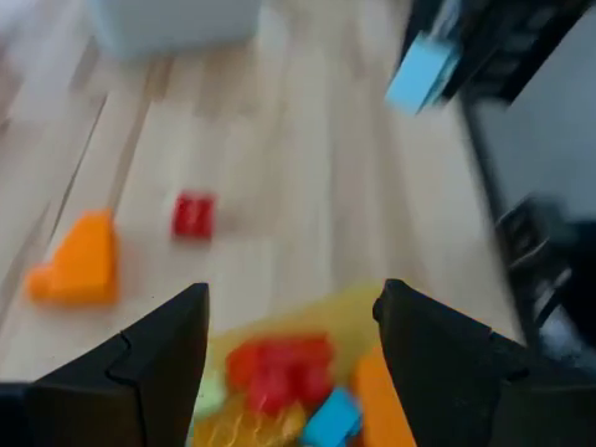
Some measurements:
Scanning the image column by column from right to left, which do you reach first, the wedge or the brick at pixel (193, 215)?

The brick

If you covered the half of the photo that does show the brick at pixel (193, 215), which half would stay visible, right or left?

Right

